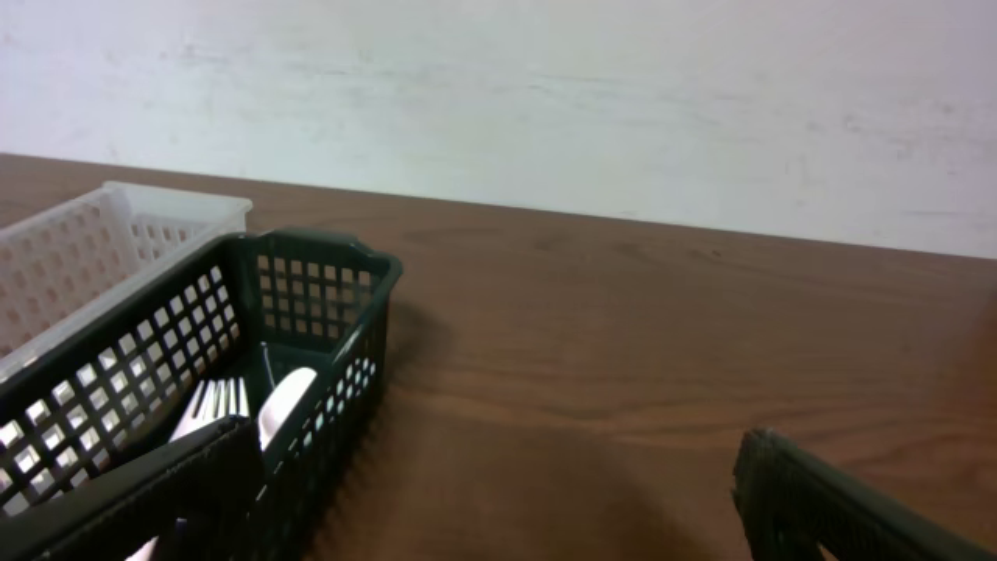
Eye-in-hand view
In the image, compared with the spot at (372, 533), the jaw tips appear higher.
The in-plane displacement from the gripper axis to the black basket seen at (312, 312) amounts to 127 millimetres to the left and 95 millimetres down.
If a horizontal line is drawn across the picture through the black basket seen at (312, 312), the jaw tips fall below it.
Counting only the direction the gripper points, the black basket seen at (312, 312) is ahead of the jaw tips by 235 millimetres.
